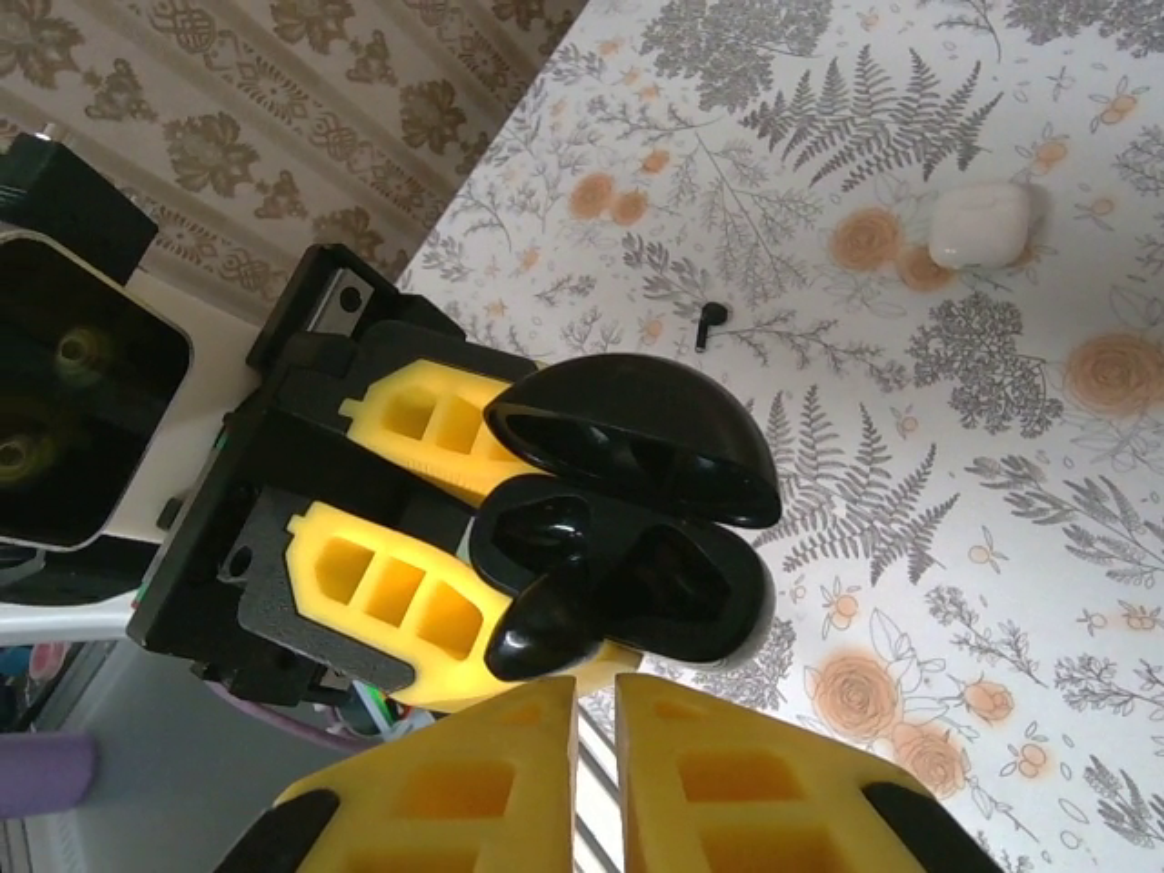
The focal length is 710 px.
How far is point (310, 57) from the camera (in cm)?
57.2
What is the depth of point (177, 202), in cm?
56.8
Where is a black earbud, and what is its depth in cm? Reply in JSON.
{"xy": [713, 313], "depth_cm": 44.6}
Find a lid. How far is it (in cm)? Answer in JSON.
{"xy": [641, 428], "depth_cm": 9.4}
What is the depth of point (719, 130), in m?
0.49
